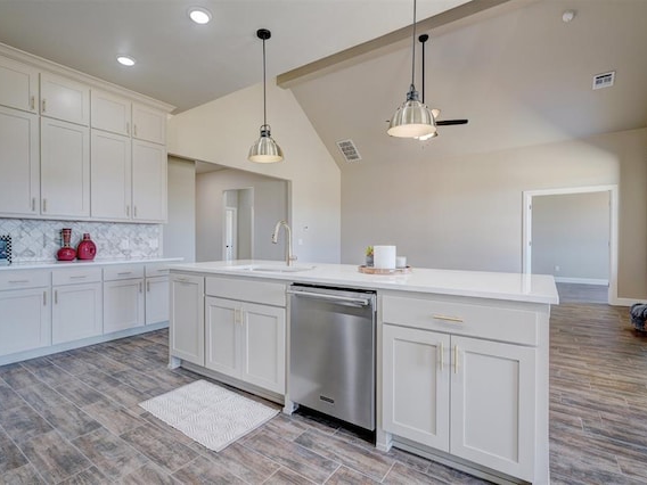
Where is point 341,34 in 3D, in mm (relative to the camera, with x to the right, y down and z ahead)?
(151, -1792, 2948)

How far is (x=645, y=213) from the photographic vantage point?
5.68 m

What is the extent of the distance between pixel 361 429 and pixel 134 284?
3.12 m

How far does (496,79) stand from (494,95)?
33 centimetres

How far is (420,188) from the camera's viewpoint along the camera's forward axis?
24.6 feet

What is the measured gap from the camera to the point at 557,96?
5.40m

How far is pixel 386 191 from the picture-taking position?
7.87 meters

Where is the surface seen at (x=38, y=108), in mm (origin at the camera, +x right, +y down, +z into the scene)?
(-2794, -1311, 3289)

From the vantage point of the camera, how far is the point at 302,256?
720 cm

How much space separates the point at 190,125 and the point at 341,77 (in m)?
2.80

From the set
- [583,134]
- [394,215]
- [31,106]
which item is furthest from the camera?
[394,215]

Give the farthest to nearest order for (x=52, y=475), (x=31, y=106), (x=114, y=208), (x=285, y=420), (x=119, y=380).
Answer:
(x=114, y=208) > (x=31, y=106) > (x=119, y=380) > (x=285, y=420) > (x=52, y=475)

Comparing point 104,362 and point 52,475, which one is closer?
point 52,475

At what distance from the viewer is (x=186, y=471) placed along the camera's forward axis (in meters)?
1.67

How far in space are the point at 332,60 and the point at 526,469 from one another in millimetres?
5816

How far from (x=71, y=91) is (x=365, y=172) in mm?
5860

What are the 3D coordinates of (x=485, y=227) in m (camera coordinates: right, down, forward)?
(3.21, -0.31, 6.84)

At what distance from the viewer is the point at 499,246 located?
6.70 m

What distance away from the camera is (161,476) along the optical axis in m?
1.64

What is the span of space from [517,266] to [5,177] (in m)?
7.54

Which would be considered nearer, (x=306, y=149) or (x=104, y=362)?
(x=104, y=362)

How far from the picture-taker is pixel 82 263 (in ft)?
11.5

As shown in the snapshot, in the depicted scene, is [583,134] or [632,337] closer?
[632,337]
